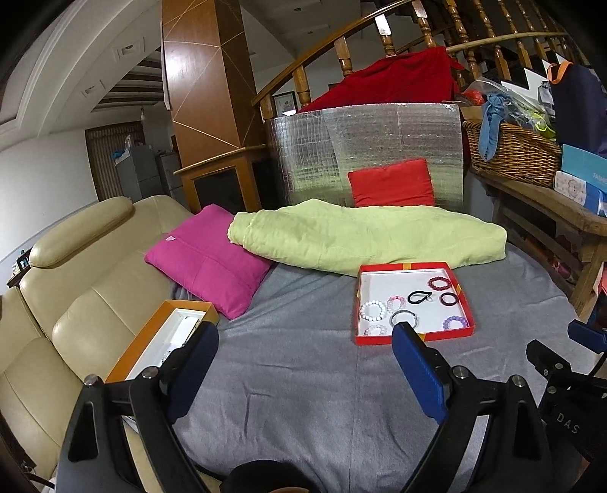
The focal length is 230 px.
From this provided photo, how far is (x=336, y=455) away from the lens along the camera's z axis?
0.27m

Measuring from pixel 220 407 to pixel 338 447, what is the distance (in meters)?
0.25

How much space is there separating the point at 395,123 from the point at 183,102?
108.4cm

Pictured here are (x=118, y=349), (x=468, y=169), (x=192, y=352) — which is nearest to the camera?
(x=192, y=352)

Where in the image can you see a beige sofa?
(68, 288)

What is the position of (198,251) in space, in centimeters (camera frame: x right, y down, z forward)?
(-32.9, -2.8, 68.3)

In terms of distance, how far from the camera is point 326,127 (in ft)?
3.37

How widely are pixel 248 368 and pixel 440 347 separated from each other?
0.41 meters

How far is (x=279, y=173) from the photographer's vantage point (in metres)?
1.20

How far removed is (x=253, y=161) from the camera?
1056 millimetres

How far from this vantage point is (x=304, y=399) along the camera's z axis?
375 millimetres

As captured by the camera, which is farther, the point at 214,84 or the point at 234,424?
the point at 214,84

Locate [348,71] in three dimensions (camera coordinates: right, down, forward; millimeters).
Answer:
(242, -992, 912)

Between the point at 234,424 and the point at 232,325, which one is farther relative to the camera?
the point at 232,325

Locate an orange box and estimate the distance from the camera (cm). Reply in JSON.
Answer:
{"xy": [167, 334], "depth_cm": 56.5}

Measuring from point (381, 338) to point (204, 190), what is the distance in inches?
43.53

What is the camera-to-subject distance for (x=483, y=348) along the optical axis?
0.35m

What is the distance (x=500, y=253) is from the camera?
0.56 metres

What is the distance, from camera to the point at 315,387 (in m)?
0.40
